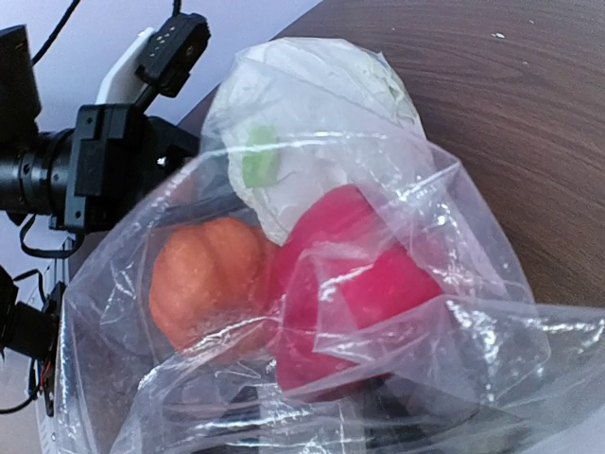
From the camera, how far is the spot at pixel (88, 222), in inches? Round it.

Roughly 5 in.

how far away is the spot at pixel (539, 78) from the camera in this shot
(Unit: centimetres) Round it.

Roughly 19 cm.

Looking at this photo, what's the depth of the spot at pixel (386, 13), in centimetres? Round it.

Roughly 35 cm.

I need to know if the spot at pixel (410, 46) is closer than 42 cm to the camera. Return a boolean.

True

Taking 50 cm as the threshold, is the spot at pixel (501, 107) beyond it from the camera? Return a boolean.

False

